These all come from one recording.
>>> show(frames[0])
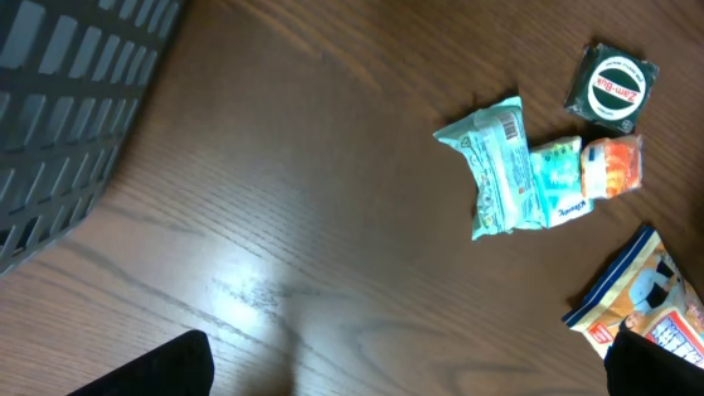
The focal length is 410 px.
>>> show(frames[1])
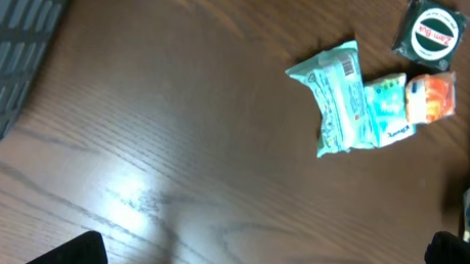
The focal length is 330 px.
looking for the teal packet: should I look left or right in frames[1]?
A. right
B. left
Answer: A
